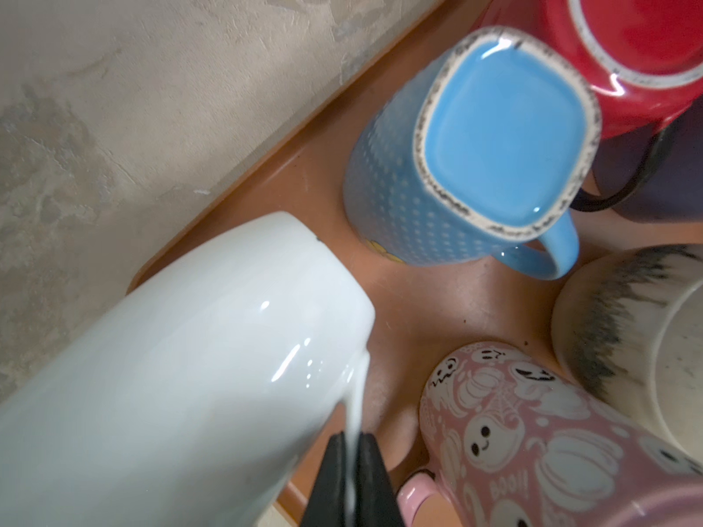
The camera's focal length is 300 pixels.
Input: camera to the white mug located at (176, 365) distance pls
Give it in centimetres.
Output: Estimated at 7.3 cm.
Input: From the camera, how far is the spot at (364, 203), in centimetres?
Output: I'd estimate 12.4 cm.
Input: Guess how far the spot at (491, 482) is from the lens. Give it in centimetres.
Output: About 12.0 cm.
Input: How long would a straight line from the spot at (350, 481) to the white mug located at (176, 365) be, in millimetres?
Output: About 50 mm, straight-line.
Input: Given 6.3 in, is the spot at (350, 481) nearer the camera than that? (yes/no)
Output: Yes
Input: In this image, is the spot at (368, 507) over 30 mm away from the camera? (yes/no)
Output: Yes
